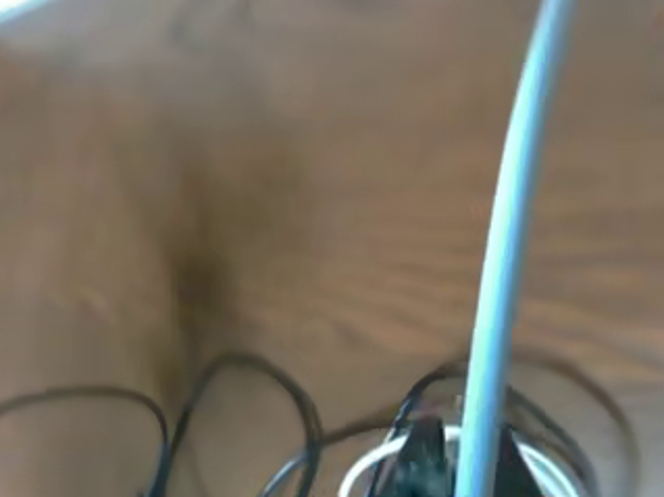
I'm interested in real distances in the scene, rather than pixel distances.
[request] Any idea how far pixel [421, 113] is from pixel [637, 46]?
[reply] 13.3 cm.
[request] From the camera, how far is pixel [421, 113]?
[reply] 40.3 cm.
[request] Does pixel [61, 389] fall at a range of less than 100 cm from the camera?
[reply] Yes.
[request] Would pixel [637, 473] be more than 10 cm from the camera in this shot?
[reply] Yes.
